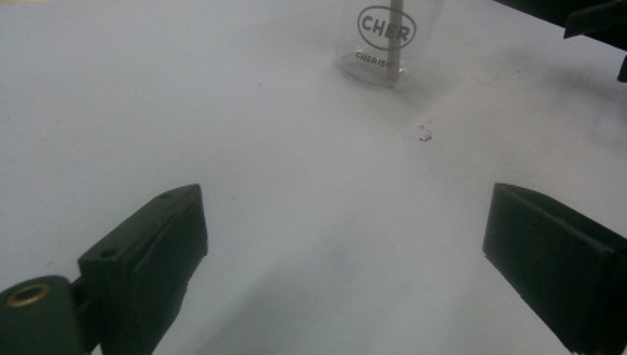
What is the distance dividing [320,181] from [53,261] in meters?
0.131

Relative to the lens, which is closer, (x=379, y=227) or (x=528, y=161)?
(x=379, y=227)

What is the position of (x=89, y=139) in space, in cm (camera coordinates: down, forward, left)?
(-2.2, 18.3, 12.9)

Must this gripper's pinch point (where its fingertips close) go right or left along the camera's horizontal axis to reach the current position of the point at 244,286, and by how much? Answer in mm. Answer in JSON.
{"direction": "left", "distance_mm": 40}

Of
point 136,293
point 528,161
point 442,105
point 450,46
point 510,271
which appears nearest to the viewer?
point 136,293

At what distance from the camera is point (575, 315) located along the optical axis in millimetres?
66

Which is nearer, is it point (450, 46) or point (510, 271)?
point (510, 271)

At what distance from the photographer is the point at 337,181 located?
0.633 feet

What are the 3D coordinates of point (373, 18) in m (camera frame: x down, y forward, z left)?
(-0.113, 0.227, -0.042)

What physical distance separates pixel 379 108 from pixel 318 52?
92 mm

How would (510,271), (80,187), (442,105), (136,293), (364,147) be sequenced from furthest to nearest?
(442,105)
(364,147)
(80,187)
(510,271)
(136,293)

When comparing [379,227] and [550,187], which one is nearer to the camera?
[379,227]

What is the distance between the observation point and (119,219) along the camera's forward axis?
0.151m

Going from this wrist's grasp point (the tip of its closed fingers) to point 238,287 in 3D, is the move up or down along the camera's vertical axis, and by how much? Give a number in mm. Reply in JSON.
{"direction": "down", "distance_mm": 40}

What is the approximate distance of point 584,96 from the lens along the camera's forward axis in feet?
1.089

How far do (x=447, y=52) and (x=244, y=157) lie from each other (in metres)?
0.277

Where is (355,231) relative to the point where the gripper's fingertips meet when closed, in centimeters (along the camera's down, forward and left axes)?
(2.1, 5.7, -1.3)

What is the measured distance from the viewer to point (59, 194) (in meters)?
0.155

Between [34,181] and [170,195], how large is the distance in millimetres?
124

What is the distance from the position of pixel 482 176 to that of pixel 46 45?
33.1cm

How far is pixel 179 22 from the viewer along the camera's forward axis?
296 millimetres

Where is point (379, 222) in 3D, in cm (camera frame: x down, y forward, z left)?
(2.5, 17.7, -3.6)

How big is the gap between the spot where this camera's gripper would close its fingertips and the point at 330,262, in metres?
0.053

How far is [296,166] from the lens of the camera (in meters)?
0.195

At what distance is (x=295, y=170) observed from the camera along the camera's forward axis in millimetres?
193

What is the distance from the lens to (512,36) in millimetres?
422

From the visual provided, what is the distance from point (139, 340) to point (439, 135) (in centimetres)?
23.1
